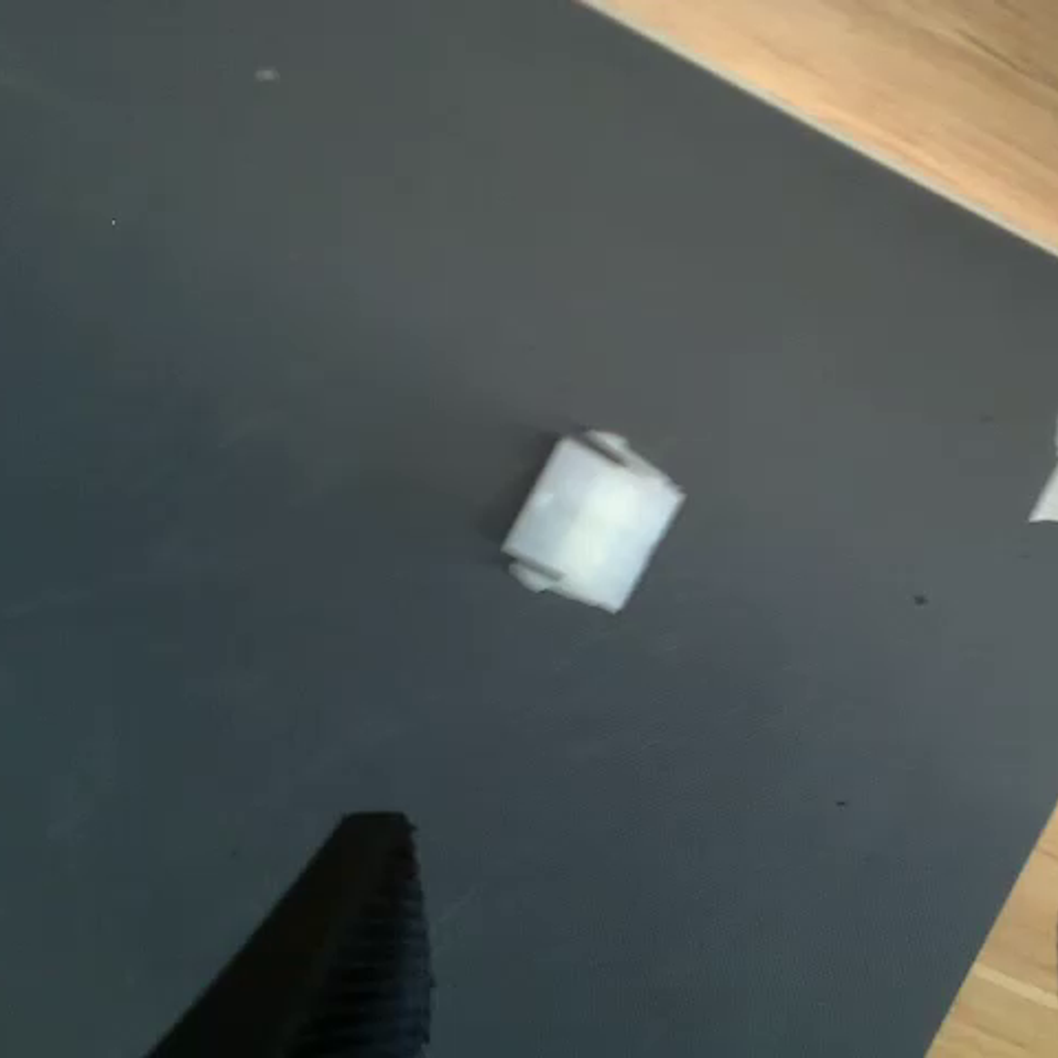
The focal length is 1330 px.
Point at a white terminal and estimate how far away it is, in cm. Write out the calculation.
Location: (596, 516)
Opposite edges: (554, 588), (631, 452)
Apparent size = sqrt((631 - 554)^2 + (588 - 452)^2) = 156 px
True size ≈ 3.0 cm
Depth = focal length * true size / apparent size = 1330 * 3.0 / 156 = 25.6 cm
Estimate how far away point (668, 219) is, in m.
0.25
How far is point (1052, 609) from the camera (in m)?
0.27
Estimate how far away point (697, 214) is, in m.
0.25
